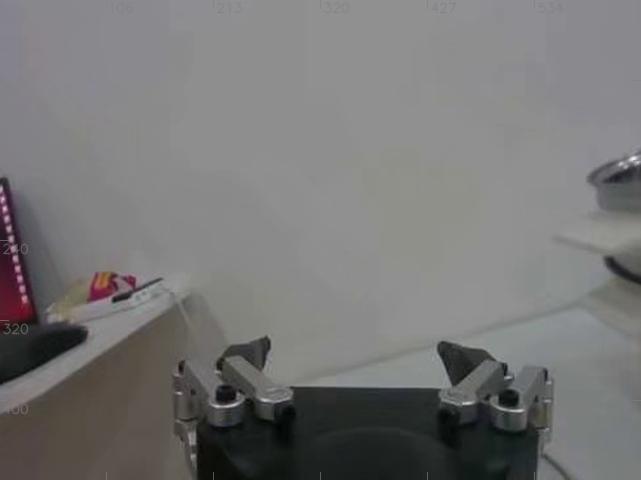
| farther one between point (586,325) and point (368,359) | point (368,359) |
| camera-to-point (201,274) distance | 68 cm |
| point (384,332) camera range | 66 cm |
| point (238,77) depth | 62 cm |
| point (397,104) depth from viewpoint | 60 cm |
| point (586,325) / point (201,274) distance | 56 cm |
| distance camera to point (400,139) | 60 cm |
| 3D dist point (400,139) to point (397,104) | 5 cm |
